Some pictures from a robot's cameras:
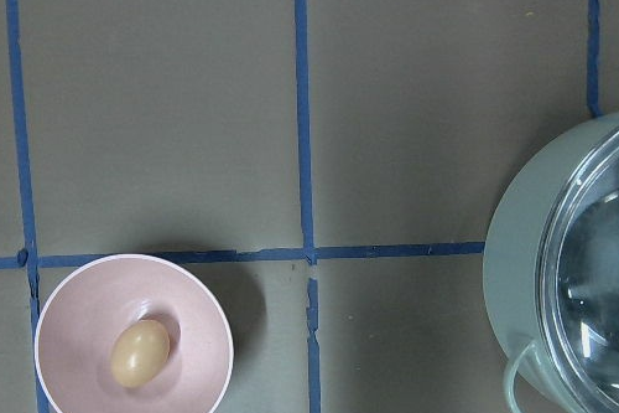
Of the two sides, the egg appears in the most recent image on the left.
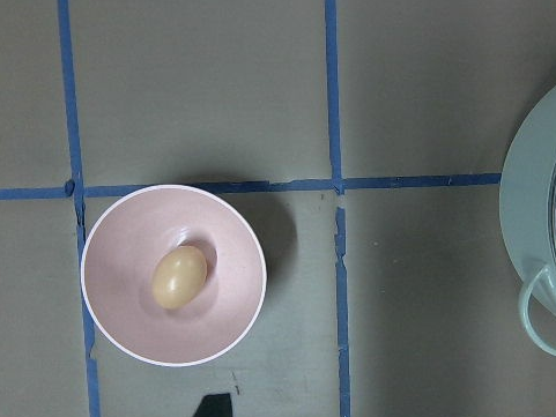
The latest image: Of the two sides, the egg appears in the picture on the left.
